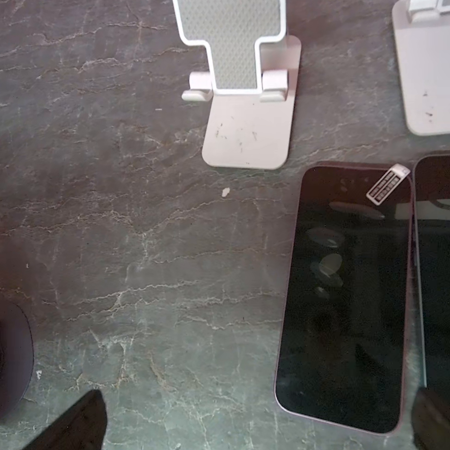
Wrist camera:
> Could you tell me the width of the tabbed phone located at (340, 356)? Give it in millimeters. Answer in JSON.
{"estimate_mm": 70}
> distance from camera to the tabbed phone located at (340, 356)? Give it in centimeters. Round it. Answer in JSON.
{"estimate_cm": 18}
